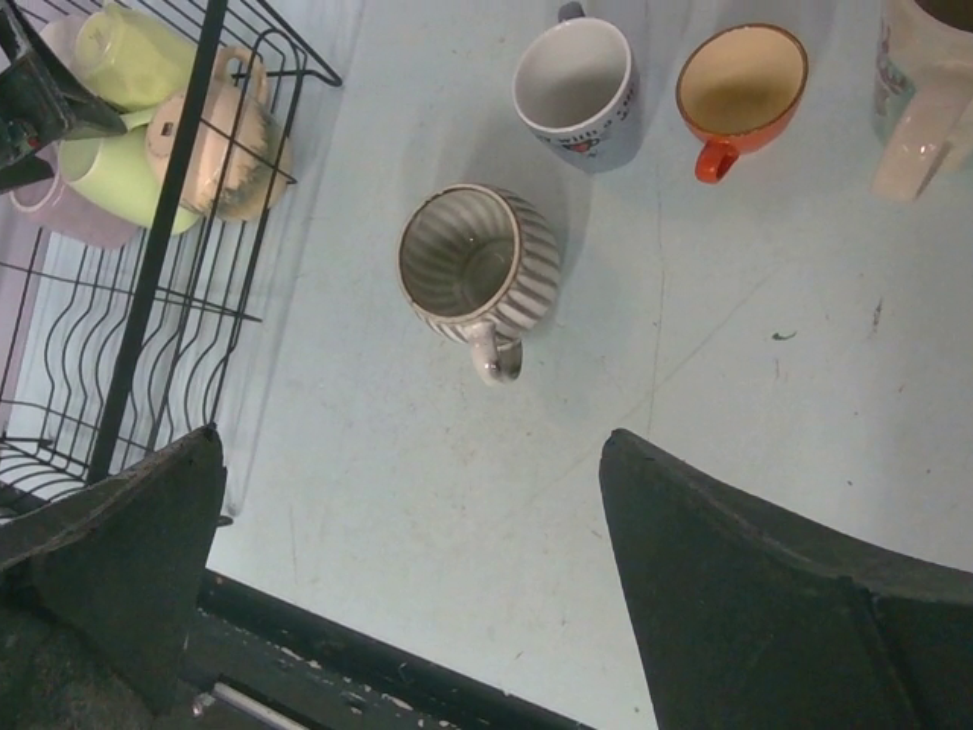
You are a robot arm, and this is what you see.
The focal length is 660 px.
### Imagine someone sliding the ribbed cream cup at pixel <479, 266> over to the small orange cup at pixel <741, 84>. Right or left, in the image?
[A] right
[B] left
[A] right

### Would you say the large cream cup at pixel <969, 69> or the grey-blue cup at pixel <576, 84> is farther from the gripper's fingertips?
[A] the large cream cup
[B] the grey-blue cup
[B] the grey-blue cup

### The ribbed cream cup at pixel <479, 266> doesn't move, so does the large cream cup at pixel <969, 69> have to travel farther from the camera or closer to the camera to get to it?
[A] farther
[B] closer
[A] farther

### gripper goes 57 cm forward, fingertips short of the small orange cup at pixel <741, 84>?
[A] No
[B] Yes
[A] No

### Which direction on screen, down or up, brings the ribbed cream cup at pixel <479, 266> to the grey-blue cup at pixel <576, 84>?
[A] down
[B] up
[B] up

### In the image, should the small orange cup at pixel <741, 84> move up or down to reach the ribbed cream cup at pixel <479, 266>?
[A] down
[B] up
[A] down

